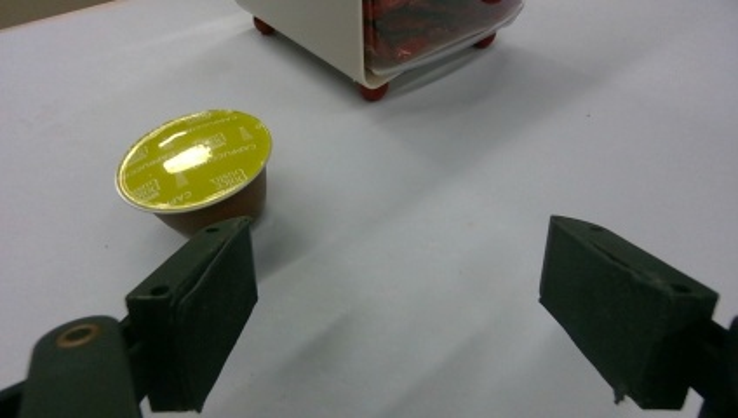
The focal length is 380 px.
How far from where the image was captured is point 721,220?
147 mm

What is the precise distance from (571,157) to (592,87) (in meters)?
0.07

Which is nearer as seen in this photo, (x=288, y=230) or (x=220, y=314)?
(x=220, y=314)

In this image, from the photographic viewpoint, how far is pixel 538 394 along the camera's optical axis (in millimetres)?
107

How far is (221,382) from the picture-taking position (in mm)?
113

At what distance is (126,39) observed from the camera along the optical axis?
28.7 centimetres

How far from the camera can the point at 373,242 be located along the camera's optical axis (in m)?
0.15

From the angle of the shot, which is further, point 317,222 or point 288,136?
point 288,136

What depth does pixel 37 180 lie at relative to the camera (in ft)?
0.59

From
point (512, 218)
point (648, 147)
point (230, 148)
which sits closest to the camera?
point (230, 148)

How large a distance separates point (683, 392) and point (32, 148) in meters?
0.27

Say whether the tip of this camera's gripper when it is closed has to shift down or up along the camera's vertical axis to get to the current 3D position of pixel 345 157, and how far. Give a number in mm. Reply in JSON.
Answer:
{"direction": "up", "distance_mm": 31}

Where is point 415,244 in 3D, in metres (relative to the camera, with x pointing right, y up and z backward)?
(0.018, -0.014, -0.145)

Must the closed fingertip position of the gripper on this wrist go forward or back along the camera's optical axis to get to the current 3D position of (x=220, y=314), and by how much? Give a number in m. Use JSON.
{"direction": "back", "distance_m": 0.034}

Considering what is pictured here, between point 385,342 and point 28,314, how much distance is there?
0.12 metres

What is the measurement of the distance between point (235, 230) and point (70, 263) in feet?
0.34

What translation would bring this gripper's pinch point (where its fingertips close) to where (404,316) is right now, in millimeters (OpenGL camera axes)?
(2, -29, -13)

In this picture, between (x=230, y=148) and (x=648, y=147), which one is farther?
(x=648, y=147)

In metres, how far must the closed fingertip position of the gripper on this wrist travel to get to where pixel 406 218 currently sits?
0.04

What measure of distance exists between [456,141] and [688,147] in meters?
0.11

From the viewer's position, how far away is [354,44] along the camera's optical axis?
0.18 m

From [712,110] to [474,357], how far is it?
194 millimetres

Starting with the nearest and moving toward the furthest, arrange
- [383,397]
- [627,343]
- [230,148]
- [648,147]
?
[627,343] < [383,397] < [230,148] < [648,147]

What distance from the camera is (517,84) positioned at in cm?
21.9

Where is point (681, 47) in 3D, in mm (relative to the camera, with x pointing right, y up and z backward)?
(203, 103, -241)

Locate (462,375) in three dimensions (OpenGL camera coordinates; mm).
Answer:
(28, -50, -112)

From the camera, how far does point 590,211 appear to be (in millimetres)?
152
